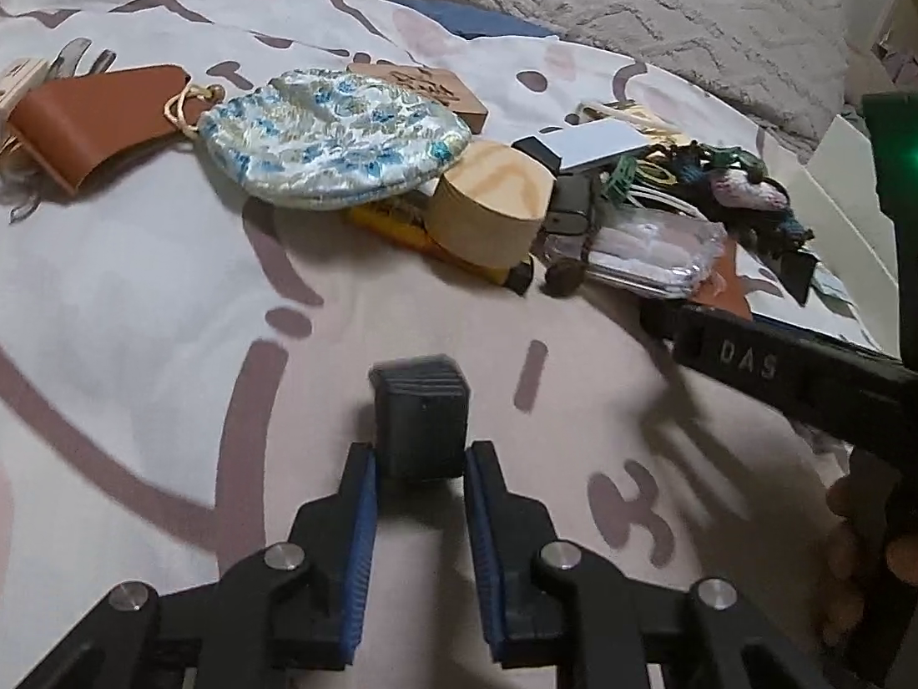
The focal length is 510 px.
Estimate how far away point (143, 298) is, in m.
0.140
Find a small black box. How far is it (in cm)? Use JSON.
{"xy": [419, 418], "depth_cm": 11.1}
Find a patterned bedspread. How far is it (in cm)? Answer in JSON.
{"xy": [28, 356], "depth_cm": 11.3}
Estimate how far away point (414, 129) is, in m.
0.191
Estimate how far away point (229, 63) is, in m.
0.259
